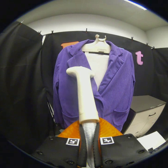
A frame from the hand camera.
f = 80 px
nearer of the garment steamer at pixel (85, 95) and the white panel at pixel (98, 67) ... The garment steamer
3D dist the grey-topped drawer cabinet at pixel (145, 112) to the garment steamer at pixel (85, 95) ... 0.580 meters
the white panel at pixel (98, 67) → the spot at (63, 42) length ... 0.988 meters
